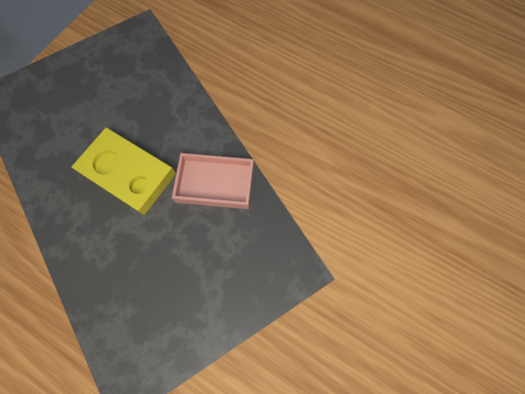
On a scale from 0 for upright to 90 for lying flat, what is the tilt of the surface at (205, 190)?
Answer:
90°
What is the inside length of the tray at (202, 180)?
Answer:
75 mm
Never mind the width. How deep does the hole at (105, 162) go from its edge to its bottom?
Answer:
6 mm
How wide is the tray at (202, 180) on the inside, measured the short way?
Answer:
46 mm
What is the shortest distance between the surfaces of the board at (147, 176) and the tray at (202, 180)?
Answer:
6 mm
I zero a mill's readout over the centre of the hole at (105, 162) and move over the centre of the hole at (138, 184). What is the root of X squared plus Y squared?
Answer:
46 mm
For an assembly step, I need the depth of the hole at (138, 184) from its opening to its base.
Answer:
8 mm
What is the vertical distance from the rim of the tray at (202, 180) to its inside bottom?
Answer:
13 mm
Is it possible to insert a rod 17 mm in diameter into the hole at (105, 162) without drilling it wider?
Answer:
yes
